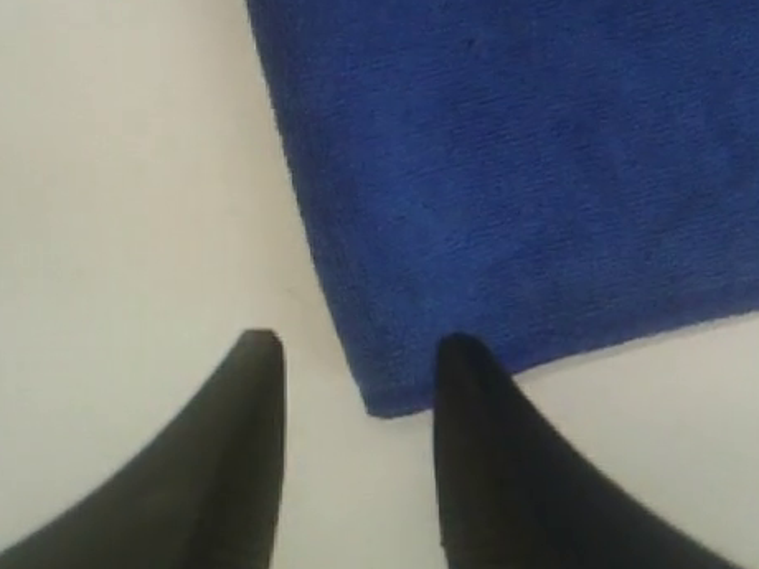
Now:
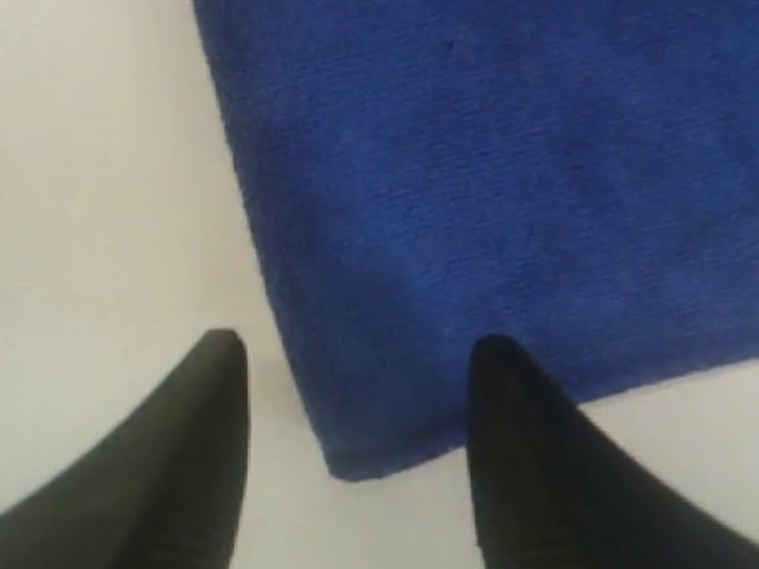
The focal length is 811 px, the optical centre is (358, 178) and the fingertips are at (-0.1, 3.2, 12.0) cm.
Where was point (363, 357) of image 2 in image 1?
[397, 312]
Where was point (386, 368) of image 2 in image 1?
[416, 321]
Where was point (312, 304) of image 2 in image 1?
[353, 266]
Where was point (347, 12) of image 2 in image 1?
[379, 16]
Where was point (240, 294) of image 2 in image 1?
[290, 259]
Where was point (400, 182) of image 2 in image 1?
[427, 161]
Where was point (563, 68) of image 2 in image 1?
[568, 61]
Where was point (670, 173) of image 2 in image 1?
[662, 152]
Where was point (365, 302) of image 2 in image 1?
[399, 263]
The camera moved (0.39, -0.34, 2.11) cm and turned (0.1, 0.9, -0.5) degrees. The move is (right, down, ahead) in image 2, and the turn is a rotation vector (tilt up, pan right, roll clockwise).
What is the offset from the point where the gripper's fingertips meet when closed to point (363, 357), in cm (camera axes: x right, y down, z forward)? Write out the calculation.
Match in image 1: (397, 312)
Lens distortion: small
Corrected for the turn = (397, 312) rotated by (-0.1, -0.9, 0.5) degrees = (383, 314)
Disparity in y = 314 - 357 = -43 px
Pixels from centre = 314 - 178 = 136 px
Depth = (focal length × move down - pixels from centre × move ahead) / disparity = (811 × (-0.34) - 136 × 2.11) / (-43) = (-275.74 - 286.96) / (-43) = -562.7 / (-43) = 13.1 cm
Right of the camera = (x - centre x) × depth / focal length = (363 - 358) × 13.1 / 811 = 0.1 cm
Down from the camera = (y - centre y) × depth / focal length = (357 - 178) × 13.1 / 811 = 2.9 cm
From the fingertips = (right, down, depth) - fingertips = (0.1, 2.9, 13.1) - (-0.1, 3.2, 12.0) = (0.2, -0.3, 1.1) cm
Is that point where the fingertips would close? maybe
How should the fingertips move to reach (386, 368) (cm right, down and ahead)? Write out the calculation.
Match in image 1: (416, 321)
Lens distortion: small
Corrected for the turn = (416, 321) rotated by (-0.1, -0.9, 0.5) degrees = (402, 323)
Disparity in y = 323 - 368 = -45 px
Pixels from centre = 323 - 178 = 145 px
Depth = (focal length × move down - pixels from centre × move ahead) / disparity = (811 × (-0.34) - 145 × 2.11) / (-45) = (-275.74 - 305.95) / (-45) = -581.69 / (-45) = 12.9 cm
Right of the camera = (x - centre x) × depth / focal length = (386 - 358) × 12.9 / 811 = 0.4 cm
Down from the camera = (y - centre y) × depth / focal length = (368 - 178) × 12.9 / 811 = 3.0 cm
From the fingertips = (right, down, depth) - fingertips = (0.4, 3.0, 12.9) - (-0.1, 3.2, 12.0) = (0.5, -0.2, 0.9) cm
Is that point where the fingertips would close? maybe
